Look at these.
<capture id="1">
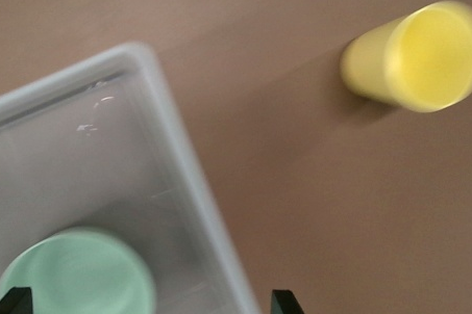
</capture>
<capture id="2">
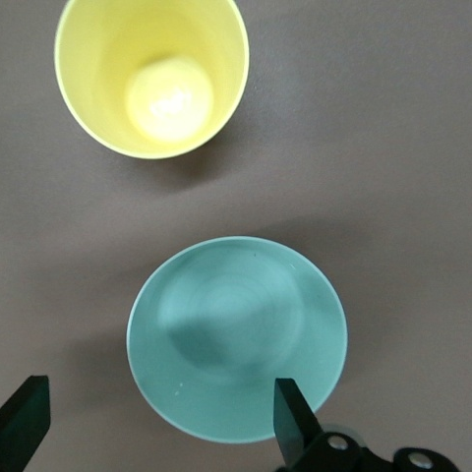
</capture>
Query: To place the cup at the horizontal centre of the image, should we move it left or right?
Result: Right
